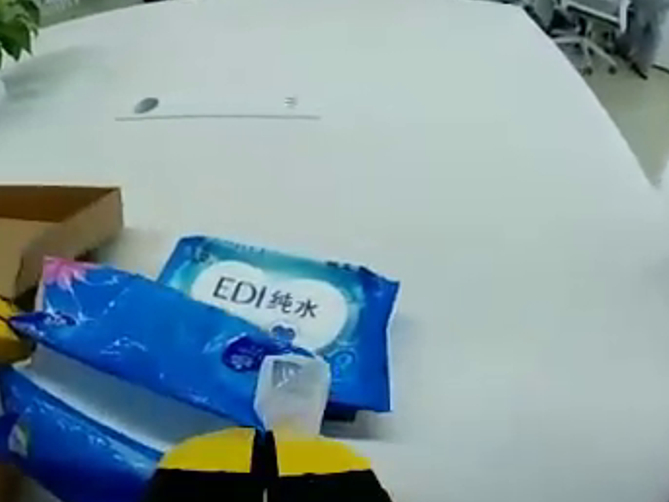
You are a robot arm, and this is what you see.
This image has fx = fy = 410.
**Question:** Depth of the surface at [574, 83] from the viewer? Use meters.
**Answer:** Around 0.571 meters

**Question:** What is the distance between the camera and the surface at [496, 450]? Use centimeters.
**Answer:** Around 24.3 centimeters

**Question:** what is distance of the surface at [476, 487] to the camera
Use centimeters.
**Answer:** Around 22.8 centimeters

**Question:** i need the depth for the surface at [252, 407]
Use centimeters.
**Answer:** Around 12.1 centimeters

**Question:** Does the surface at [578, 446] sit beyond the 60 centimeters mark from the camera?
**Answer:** No

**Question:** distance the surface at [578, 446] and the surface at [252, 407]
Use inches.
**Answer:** Around 10.1 inches

